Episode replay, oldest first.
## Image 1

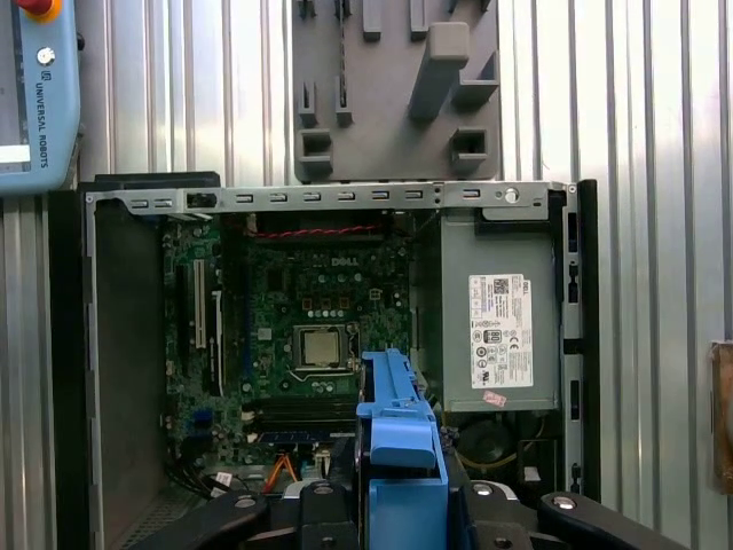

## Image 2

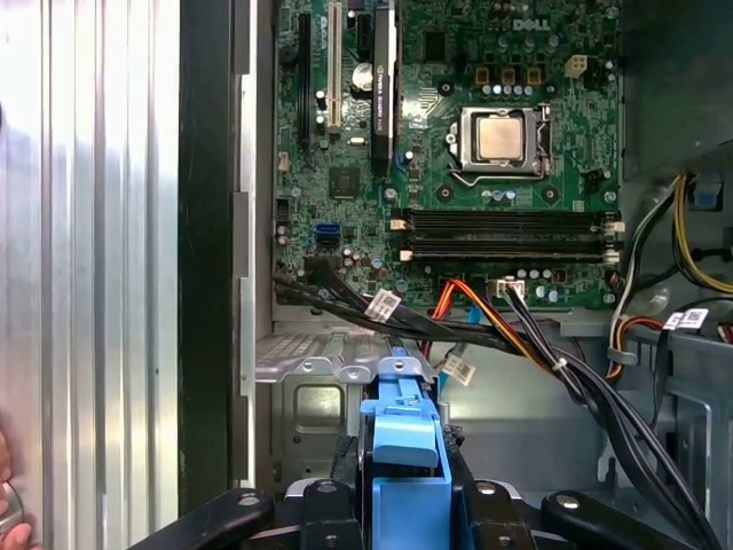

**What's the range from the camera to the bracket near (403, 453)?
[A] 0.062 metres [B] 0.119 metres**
B

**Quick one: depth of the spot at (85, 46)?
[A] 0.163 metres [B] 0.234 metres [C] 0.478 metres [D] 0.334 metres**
D

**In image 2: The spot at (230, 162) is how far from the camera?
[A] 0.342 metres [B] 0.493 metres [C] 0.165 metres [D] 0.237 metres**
C

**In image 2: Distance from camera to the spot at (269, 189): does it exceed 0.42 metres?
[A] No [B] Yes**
A

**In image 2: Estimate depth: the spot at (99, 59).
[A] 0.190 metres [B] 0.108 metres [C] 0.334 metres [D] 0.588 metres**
C

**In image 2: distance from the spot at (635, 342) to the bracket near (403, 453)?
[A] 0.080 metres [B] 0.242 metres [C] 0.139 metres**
B

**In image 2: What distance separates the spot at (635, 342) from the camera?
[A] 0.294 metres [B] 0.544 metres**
A

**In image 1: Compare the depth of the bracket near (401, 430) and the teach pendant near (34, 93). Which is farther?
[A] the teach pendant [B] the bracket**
A

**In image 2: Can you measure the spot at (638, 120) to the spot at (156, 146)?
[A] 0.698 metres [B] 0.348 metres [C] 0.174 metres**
B

